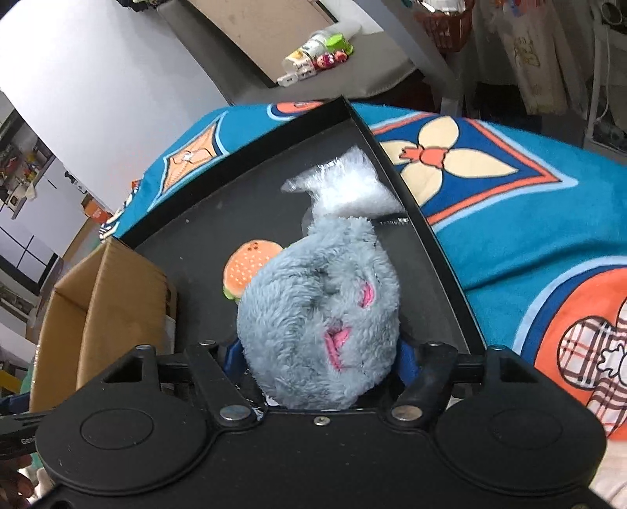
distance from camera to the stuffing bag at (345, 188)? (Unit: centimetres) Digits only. 19.9
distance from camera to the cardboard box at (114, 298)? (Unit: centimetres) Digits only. 18.4
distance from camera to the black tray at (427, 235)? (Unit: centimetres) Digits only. 17.1
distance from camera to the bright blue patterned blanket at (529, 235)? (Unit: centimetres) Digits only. 15.7
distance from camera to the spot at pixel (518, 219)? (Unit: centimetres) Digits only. 16.7
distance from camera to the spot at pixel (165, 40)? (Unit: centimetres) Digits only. 101.1
